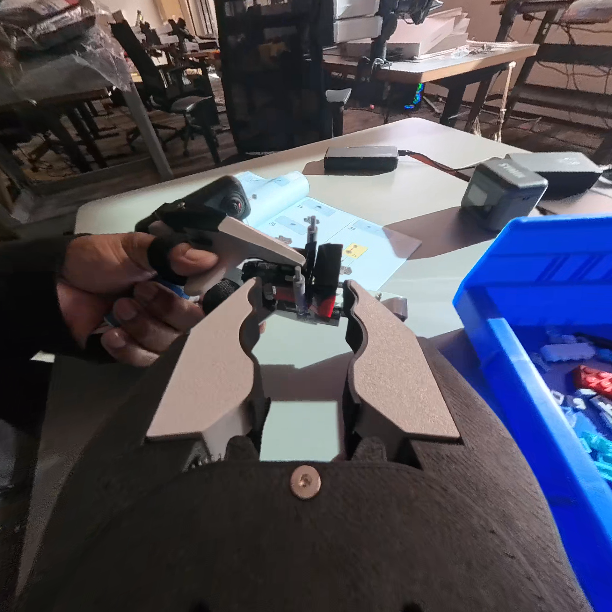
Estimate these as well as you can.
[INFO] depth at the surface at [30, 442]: 8.0 inches.
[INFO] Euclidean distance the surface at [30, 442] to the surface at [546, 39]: 165.0 inches.
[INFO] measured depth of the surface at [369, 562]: 1.6 inches.
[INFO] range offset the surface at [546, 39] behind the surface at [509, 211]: 82.6 inches.
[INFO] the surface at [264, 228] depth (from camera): 14.1 inches.
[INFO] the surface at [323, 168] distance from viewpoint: 18.9 inches.
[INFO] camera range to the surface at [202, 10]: 189.6 inches.
